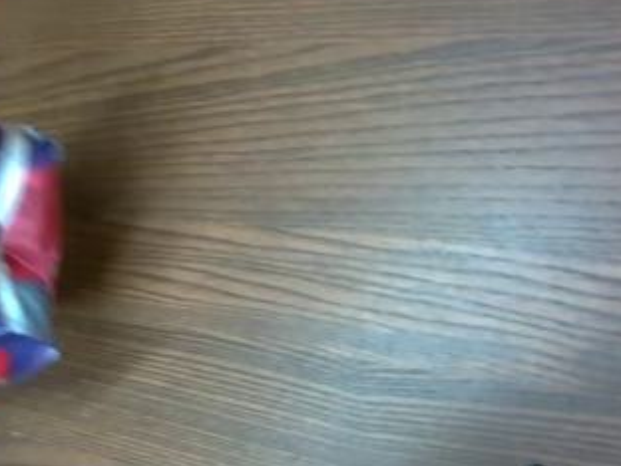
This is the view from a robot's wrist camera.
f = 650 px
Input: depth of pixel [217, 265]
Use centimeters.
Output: Roughly 40.8 cm
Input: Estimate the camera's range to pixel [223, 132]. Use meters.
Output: Roughly 0.424 m
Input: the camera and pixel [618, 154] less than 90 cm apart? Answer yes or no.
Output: Yes
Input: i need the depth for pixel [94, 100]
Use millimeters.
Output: Roughly 451 mm
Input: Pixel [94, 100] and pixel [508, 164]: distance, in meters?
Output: Roughly 0.277 m
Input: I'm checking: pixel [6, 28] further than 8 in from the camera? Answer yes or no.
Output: Yes
